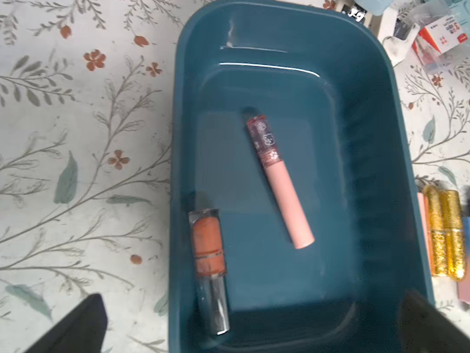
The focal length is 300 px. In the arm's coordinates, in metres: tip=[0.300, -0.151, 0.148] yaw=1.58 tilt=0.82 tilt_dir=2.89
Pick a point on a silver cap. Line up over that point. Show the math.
Silver cap: at (209, 260)
Where the gripper would land: (204, 273)
Gap right in the picture ≈ 0.002 m
Gap up in the picture ≈ 0.008 m
Picture right, in the arm's axes = (cos(yaw), sin(yaw)) = (cos(1.58), sin(1.58)) = (-0.009, 1.000)
Picture up, in the arm's axes = (-sin(yaw), cos(yaw)) = (-1.000, -0.009)
Move = gap right * picture right + gap up * picture up = 0.002 * (-0.009, 1.000) + 0.008 * (-1.000, -0.009) = (-0.008, 0.002) m
Goal = tip + move = (0.300, -0.151) + (-0.008, 0.002) = (0.292, -0.149) m
Distance to move = sqrt((-0.008)^2 + 0.002^2) = 0.008 m
Lined up to begin with (within 0.02 m)? 0.008 < 0.02, so yes
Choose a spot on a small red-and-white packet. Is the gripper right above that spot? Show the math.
Small red-and-white packet: at (440, 35)
Where the gripper would land: (204, 273)
Gap right in the picture ≈ 0.236 m
Gap up in the picture ≈ 0.213 m
Picture right, in the arm's axes = (cos(yaw), sin(yaw)) = (cos(1.58), sin(1.58)) = (-0.009, 1.000)
Picture up, in the arm's axes = (-sin(yaw), cos(yaw)) = (-1.000, -0.009)
Move = gap right * picture right + gap up * picture up = 0.236 * (-0.009, 1.000) + 0.213 * (-1.000, -0.009) = (-0.215, 0.234) m
Goal = tip + move = (0.300, -0.151) + (-0.215, 0.234) = (0.085, 0.083) m
Distance to move = sqrt((-0.215)^2 + 0.234^2) = 0.318 m
Lined up (within 0.02 m)? 0.318 >= 0.02, so no
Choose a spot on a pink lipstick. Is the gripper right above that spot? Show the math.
Pink lipstick: at (279, 181)
Where the gripper would land: (204, 273)
Gap right in the picture ≈ 0.056 m
Gap up in the picture ≈ 0.061 m
Picture right, in the arm's axes = (cos(yaw), sin(yaw)) = (cos(1.58), sin(1.58)) = (-0.009, 1.000)
Picture up, in the arm's axes = (-sin(yaw), cos(yaw)) = (-1.000, -0.009)
Move = gap right * picture right + gap up * picture up = 0.056 * (-0.009, 1.000) + 0.061 * (-1.000, -0.009) = (-0.062, 0.055) m
Goal = tip + move = (0.300, -0.151) + (-0.062, 0.055) = (0.238, -0.096) m
Distance to move = sqrt((-0.062)^2 + 0.055^2) = 0.083 m
Lined up (within 0.02 m)? 0.083 >= 0.02, so no
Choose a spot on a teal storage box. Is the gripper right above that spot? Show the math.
Teal storage box: at (331, 149)
Where the gripper would land: (204, 273)
Gap right in the picture ≈ 0.111 m
Gap up in the picture ≈ 0.093 m
Picture right, in the arm's axes = (cos(yaw), sin(yaw)) = (cos(1.58), sin(1.58)) = (-0.009, 1.000)
Picture up, in the arm's axes = (-sin(yaw), cos(yaw)) = (-1.000, -0.009)
Move = gap right * picture right + gap up * picture up = 0.111 * (-0.009, 1.000) + 0.093 * (-1.000, -0.009) = (-0.094, 0.110) m
Goal = tip + move = (0.300, -0.151) + (-0.094, 0.110) = (0.206, -0.041) m
Distance to move = sqrt((-0.094)^2 + 0.110^2) = 0.145 m
Lined up (within 0.02 m)? 0.145 >= 0.02, so no
